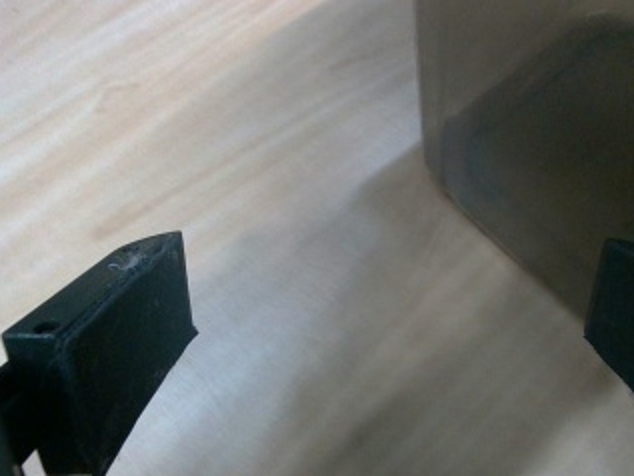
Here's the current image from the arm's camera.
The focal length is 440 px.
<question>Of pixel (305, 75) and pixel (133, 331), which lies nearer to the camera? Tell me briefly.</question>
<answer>The nearer one is pixel (133, 331).</answer>
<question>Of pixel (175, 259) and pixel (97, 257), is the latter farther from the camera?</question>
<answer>yes</answer>
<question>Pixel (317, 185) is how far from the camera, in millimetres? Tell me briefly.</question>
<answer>Close to 166 mm.</answer>
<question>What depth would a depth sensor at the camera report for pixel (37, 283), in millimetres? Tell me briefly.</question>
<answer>I'd say 164 mm.</answer>
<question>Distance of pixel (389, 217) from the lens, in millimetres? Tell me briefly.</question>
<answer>Close to 156 mm.</answer>
